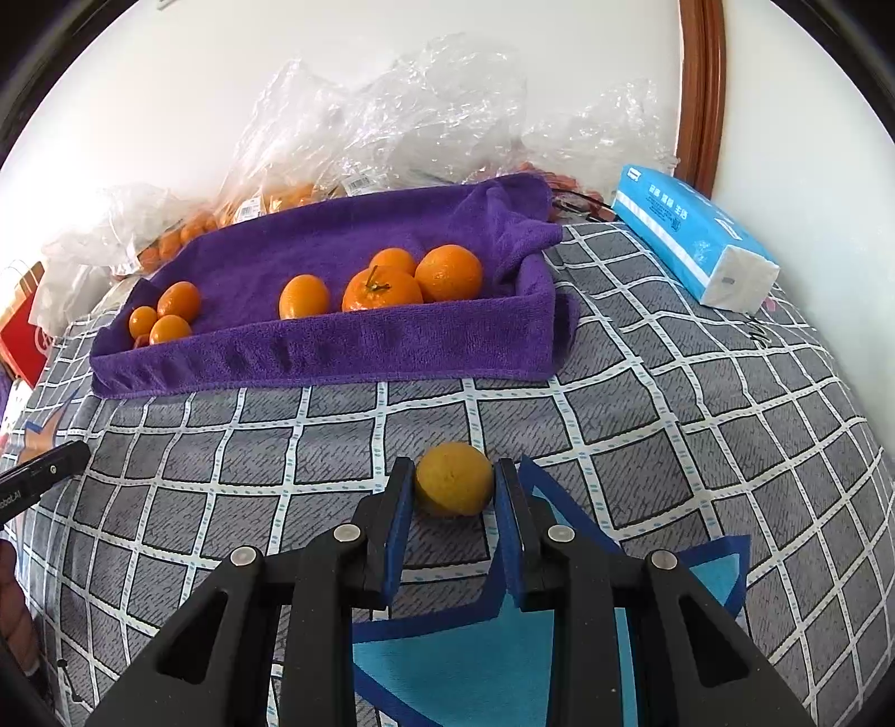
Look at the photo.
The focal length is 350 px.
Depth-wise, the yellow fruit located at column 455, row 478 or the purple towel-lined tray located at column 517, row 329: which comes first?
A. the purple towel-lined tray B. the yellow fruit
B. the yellow fruit
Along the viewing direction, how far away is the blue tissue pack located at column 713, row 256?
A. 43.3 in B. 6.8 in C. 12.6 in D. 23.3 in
B. 6.8 in
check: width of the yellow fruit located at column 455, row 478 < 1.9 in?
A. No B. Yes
B. Yes
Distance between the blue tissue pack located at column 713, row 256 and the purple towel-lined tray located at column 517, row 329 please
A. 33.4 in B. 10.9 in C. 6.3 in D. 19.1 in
C. 6.3 in
